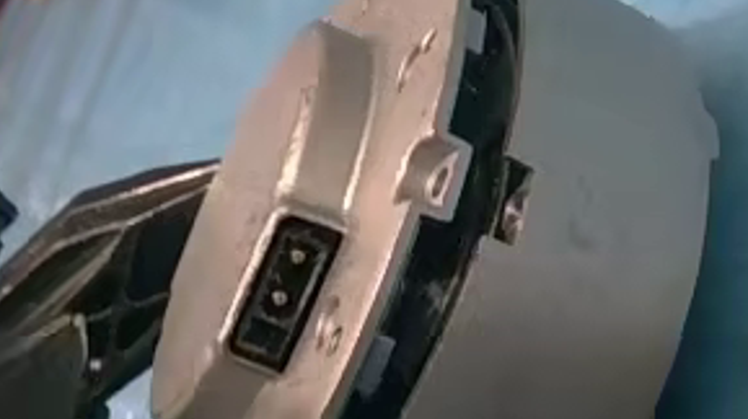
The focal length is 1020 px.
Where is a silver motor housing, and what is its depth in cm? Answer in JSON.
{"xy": [526, 371], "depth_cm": 10.5}
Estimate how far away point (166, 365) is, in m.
0.136
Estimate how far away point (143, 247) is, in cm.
15.8
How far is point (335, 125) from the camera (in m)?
0.114
